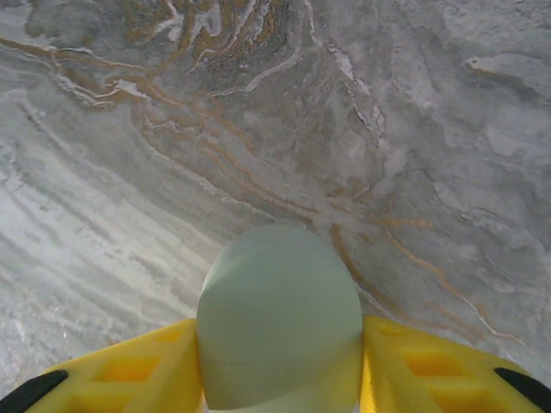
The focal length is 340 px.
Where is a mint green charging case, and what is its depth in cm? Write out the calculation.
Pixel: (277, 292)
Opposite edges: (197, 318), (361, 318)
Size in the image = 361 − 197 = 164 px
Actual size ≈ 3.8 cm
Distance from the camera = focal length × actual size / size in the image = 340 × 3.8 / 164 = 7.9 cm
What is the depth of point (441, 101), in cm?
9.6
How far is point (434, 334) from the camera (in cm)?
11.0
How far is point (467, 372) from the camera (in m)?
0.063
